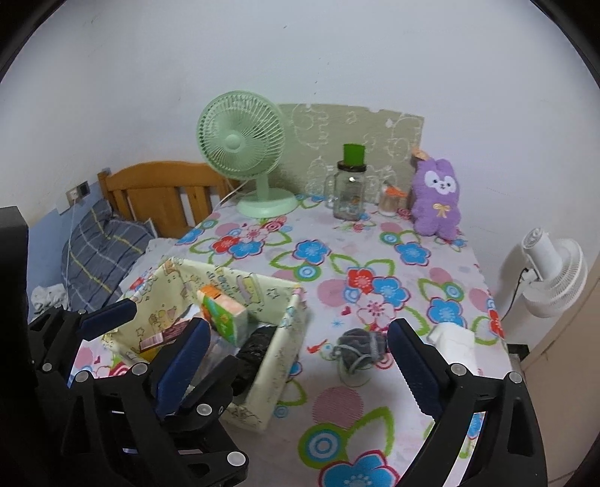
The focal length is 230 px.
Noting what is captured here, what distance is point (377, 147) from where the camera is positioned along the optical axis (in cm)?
55.5

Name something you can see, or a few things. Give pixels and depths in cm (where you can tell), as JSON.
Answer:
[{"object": "white folded cloth", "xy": [455, 342], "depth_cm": 24.6}, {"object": "white fan", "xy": [555, 270]}, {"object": "orange-green tissue pack", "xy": [225, 314], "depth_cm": 23.9}, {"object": "purple plush", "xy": [437, 198], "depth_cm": 46.8}, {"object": "pale yellow cartoon-print fabric box", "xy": [277, 359], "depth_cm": 18.3}]

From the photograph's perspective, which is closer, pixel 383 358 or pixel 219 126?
pixel 383 358

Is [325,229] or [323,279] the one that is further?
[325,229]

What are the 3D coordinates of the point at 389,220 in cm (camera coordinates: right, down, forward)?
(23.8, -9.5, 56.3)

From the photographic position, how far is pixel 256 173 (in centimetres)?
49.9

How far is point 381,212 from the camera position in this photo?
59.1cm

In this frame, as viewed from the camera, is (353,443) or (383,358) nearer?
(353,443)

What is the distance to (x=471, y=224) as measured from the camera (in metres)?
0.58

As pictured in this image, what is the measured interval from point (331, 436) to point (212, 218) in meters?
0.56

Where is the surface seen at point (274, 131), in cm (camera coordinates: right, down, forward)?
(-4.8, -25.6, 42.1)

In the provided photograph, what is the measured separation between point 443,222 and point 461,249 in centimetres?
8.0

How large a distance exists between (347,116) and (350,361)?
1.903 ft

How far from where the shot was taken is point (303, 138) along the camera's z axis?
600 mm

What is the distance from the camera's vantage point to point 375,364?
10.28 inches

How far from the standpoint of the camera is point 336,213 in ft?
1.82

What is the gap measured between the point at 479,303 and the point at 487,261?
452 millimetres

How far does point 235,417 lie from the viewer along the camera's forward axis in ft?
0.48
